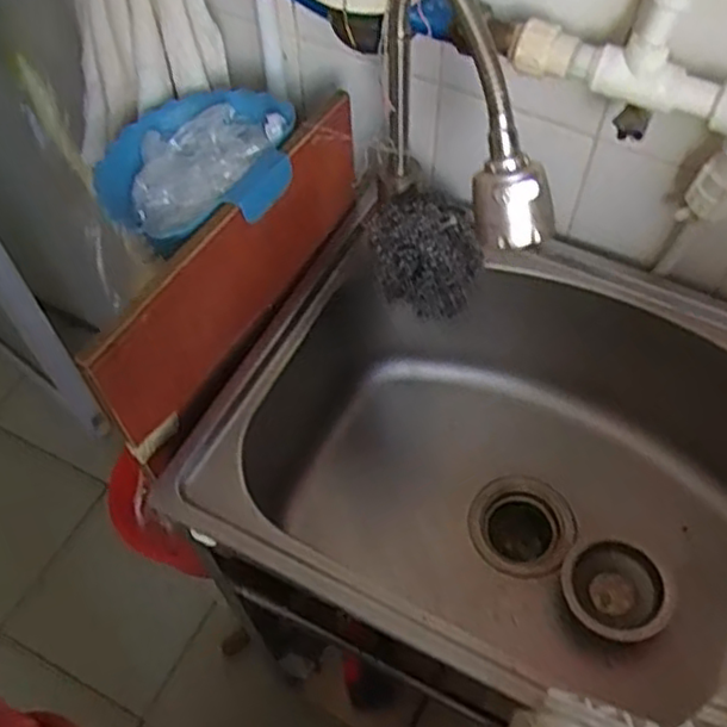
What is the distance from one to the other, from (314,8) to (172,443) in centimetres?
41.3

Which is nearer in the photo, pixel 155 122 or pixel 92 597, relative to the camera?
pixel 155 122

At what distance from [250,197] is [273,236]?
0.052 meters

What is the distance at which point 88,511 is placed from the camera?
145.1 cm

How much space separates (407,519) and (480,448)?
4.50 inches

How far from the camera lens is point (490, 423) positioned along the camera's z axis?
87.4 cm

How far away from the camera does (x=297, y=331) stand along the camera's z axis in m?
0.718

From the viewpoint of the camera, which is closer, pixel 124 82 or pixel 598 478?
pixel 124 82

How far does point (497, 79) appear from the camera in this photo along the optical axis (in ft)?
1.538

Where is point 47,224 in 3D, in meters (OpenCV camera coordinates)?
(-0.511, -0.224, 1.252)

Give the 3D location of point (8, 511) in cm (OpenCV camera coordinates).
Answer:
(-67.1, 28.1, 146.8)

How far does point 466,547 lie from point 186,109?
1.690 feet

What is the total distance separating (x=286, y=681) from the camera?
4.031ft

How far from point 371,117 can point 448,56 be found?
0.468 ft

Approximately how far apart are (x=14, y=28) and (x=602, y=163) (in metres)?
0.668

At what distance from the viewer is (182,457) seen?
2.095ft

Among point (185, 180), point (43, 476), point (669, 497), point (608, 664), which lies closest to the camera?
point (185, 180)

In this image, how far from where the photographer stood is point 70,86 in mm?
959

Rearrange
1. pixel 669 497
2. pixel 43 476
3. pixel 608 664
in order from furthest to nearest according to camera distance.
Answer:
pixel 43 476 → pixel 669 497 → pixel 608 664

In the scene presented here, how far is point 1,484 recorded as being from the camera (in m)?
1.468

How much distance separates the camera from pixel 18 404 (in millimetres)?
1508

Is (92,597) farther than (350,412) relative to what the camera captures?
Yes

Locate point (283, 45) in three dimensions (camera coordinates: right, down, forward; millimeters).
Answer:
(-77, -304, 742)
